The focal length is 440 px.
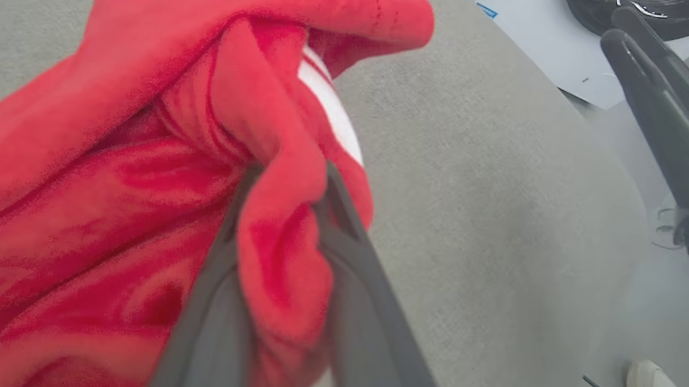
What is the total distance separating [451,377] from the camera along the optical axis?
0.307 m

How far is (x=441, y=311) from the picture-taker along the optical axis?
1.055 ft

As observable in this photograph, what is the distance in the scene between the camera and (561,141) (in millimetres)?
515

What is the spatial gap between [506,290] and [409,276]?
0.315 ft

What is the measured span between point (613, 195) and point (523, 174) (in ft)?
0.480

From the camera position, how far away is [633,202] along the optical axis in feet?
1.747

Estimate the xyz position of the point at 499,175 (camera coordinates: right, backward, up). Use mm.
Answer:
(144, -424, 18)

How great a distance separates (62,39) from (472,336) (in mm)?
353

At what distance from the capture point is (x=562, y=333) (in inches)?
15.11

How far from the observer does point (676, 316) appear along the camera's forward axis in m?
1.242

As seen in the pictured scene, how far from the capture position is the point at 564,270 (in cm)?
41.8

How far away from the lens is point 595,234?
1.530 feet

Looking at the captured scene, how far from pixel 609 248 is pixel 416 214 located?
0.246m

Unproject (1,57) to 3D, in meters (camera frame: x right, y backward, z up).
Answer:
(-0.215, -0.250, 0.084)

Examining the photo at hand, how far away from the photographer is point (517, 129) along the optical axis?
1.580ft

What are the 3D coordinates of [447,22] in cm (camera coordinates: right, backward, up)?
(12.9, -54.2, 21.5)
